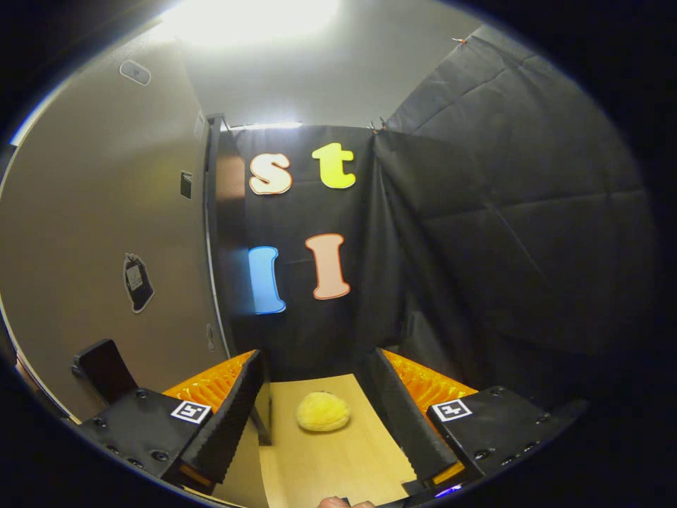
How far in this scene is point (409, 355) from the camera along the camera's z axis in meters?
0.727

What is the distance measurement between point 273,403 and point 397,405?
27.04 inches

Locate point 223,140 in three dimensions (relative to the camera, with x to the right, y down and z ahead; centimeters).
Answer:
(-20.1, -23.6, 32.1)

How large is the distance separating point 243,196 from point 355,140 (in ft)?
2.027

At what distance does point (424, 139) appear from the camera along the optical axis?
0.595 meters

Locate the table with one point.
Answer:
(330, 458)

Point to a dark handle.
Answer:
(104, 366)

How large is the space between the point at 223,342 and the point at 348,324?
0.572 m

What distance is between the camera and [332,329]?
79.1 cm

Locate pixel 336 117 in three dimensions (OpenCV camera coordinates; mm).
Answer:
(6, -750, 906)

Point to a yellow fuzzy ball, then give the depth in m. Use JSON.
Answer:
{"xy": [323, 411], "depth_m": 0.428}

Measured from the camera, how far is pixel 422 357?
0.681 meters

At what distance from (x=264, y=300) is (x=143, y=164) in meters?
0.660

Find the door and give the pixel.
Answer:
(97, 247)

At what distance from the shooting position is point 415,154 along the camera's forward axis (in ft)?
2.145

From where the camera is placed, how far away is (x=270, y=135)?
80.5cm

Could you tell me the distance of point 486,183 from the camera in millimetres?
424

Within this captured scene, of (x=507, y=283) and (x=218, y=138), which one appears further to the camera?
(x=507, y=283)

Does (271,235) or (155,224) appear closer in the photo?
(155,224)

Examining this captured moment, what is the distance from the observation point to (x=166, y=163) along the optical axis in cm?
17.0
